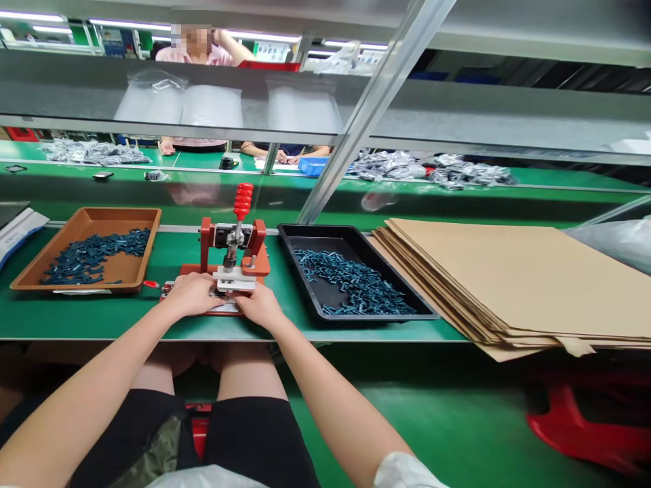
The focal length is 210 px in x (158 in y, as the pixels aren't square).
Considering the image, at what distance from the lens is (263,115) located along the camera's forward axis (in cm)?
49.6

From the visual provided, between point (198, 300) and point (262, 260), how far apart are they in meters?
0.154

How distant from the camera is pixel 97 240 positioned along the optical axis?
38.7 cm

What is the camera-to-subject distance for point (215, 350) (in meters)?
0.798

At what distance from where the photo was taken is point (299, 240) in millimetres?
761

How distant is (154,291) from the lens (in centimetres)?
37.3

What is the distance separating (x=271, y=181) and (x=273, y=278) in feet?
2.766

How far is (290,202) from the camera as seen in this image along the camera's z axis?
171.6 centimetres

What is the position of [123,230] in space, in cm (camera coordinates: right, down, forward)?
(-56.3, -5.7, 45.7)

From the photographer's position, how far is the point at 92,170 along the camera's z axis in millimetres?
793

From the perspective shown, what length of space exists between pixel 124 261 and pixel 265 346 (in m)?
0.473

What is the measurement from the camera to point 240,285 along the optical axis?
1.245ft

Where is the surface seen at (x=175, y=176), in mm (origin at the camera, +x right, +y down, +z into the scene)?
(-977, -651, 1238)

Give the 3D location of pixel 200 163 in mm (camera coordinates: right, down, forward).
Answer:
(-784, -749, 1268)

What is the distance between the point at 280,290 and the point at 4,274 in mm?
665

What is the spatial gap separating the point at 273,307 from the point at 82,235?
0.597m

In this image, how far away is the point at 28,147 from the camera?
1.720 meters
